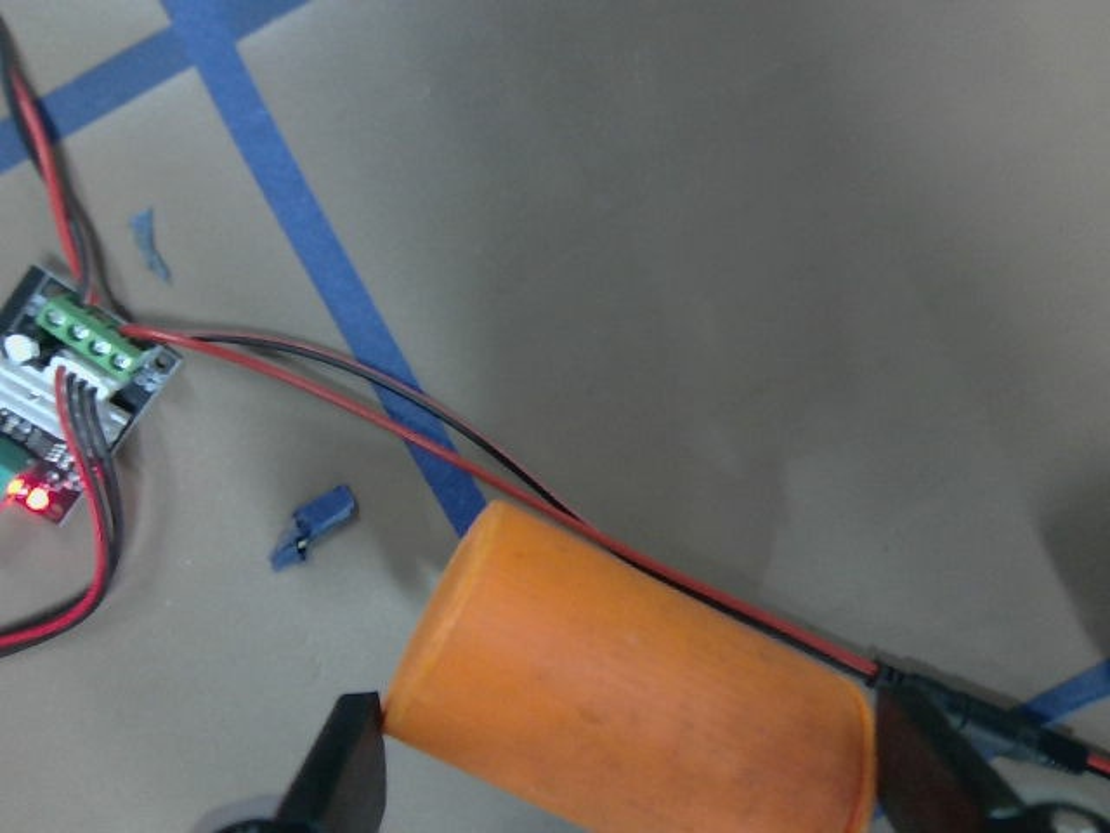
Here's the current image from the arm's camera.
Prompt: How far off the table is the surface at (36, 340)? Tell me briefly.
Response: It's 0.015 meters up.

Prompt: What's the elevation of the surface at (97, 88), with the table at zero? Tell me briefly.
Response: It's 0.000 meters up.

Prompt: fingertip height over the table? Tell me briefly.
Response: The tips are 0.039 meters up.

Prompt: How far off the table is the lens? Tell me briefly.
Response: It's 0.191 meters up.

